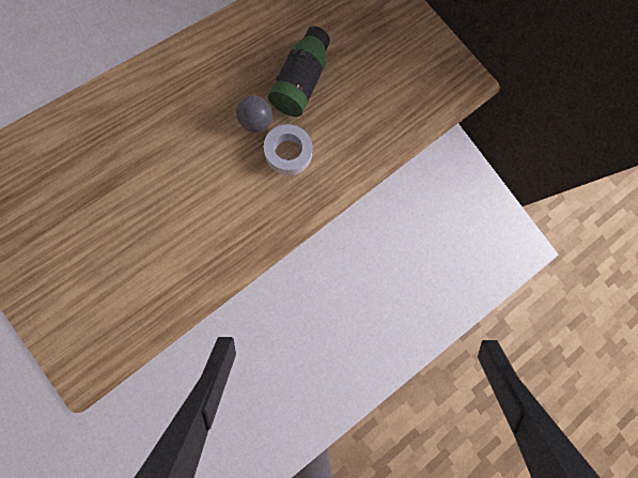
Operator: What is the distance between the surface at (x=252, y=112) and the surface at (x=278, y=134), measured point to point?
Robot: 4 cm
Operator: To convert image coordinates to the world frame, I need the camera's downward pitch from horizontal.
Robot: 81 deg
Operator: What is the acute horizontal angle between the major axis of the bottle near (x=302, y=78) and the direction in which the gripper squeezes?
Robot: 69 deg
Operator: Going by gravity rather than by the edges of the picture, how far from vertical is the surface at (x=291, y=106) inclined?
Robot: 0 deg
